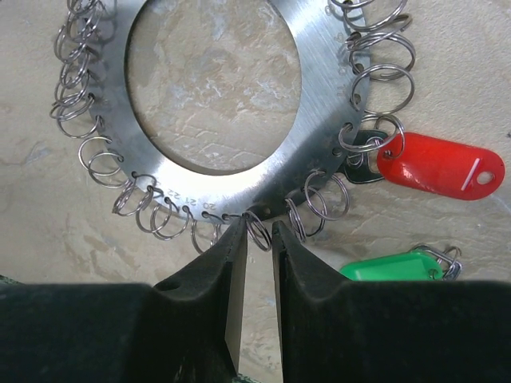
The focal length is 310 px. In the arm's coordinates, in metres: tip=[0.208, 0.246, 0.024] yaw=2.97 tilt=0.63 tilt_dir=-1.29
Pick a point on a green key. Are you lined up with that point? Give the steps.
Green key: at (413, 265)
Spot straight below the gripper: (265, 219)
Offset right in the picture ≈ 0.071 m
Offset up in the picture ≈ -0.014 m
Picture right, in the arm's axes = (cos(yaw), sin(yaw)) = (cos(2.97), sin(2.97)) = (-0.985, 0.171)
Picture up, in the arm's axes = (-sin(yaw), cos(yaw)) = (-0.171, -0.985)
Move = offset right × picture right + offset up × picture up = 0.071 × (-0.985, 0.171) + (-0.014) × (-0.171, -0.985) = (-0.068, 0.026) m
New position = tip + move = (0.208, 0.246) + (-0.068, 0.026) = (0.140, 0.272) m
Distance to move = √((-0.068)² + 0.026²) = 0.073 m
Lined up (within 0.02 m)? 0.073 ≥ 0.02, so no
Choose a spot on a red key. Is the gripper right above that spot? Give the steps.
Red key: at (433, 165)
Spot straight below the gripper: (265, 219)
Offset right in the picture ≈ 0.072 m
Offset up in the picture ≈ 0.034 m
Picture right, in the arm's axes = (cos(yaw), sin(yaw)) = (cos(2.97), sin(2.97)) = (-0.985, 0.171)
Picture up, in the arm's axes = (-sin(yaw), cos(yaw)) = (-0.171, -0.985)
Move = offset right × picture right + offset up × picture up = 0.072 × (-0.985, 0.171) + 0.034 × (-0.171, -0.985) = (-0.077, -0.021) m
New position = tip + move = (0.208, 0.246) + (-0.077, -0.021) = (0.131, 0.225) m
Distance to move = √((-0.077)² + (-0.021)²) = 0.080 m
Lined up (within 0.02 m)? 0.080 ≥ 0.02, so no
